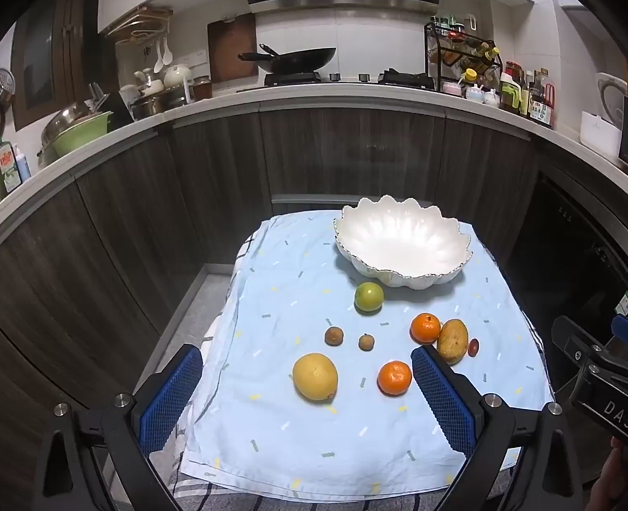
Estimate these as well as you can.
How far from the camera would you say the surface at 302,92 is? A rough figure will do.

0.65 m

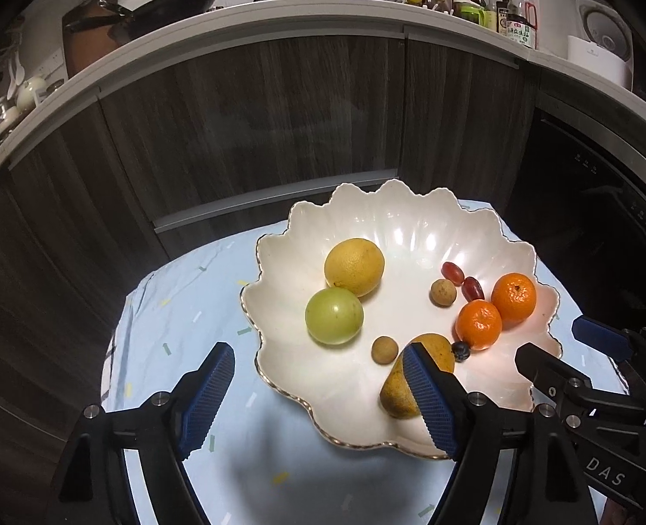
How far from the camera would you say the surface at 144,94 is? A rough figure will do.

0.32 m

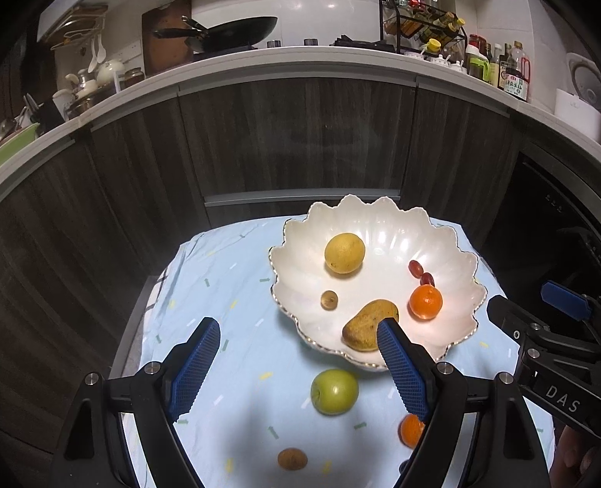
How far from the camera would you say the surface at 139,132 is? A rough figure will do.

0.49 m

